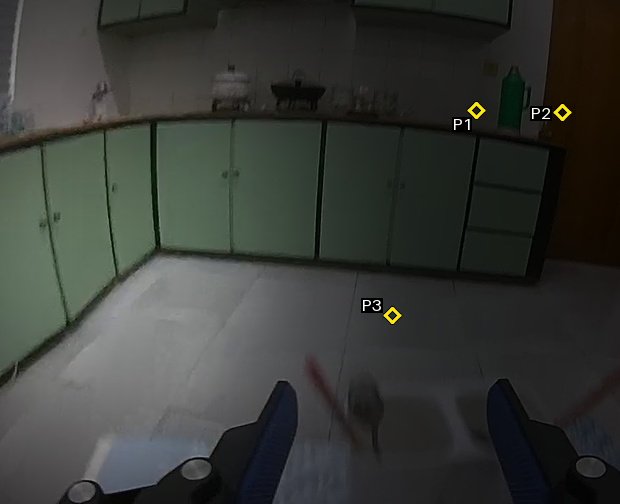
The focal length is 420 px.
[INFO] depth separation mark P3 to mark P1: 53cm.
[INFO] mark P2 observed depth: 212cm.
